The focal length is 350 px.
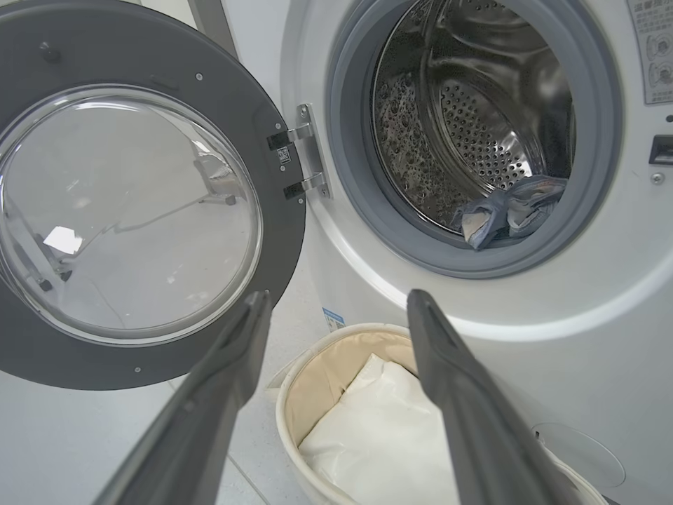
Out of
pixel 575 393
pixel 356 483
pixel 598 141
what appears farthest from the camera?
pixel 356 483

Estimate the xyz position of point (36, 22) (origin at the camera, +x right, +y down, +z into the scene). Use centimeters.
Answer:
(-28.5, -21.9, 30.9)

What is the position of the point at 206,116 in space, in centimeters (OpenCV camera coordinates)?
(-16.0, -16.6, 41.6)

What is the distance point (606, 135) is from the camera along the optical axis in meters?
0.267

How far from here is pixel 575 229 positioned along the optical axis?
12.54 inches

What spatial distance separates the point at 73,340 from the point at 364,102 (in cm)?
47.9

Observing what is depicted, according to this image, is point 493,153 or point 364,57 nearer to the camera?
point 364,57

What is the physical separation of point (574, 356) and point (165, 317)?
497mm

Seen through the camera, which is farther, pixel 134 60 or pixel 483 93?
pixel 483 93

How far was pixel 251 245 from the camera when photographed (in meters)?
0.502

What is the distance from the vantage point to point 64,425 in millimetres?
788

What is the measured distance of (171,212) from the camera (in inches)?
16.96

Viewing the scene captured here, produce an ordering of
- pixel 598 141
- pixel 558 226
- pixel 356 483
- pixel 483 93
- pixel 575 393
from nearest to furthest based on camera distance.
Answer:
pixel 598 141
pixel 558 226
pixel 575 393
pixel 356 483
pixel 483 93

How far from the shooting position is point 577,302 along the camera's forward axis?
0.354 m

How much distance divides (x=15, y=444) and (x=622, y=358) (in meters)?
1.169

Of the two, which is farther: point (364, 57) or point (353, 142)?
point (353, 142)

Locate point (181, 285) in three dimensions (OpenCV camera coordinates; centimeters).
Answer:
(-21.0, 4.4, 46.2)

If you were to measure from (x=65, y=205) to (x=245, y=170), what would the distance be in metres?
0.206

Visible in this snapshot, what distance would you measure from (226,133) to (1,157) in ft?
0.745

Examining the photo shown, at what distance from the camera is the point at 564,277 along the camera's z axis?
0.355 m

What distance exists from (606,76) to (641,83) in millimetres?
23

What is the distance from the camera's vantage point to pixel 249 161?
1.516ft

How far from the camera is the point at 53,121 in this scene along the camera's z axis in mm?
344
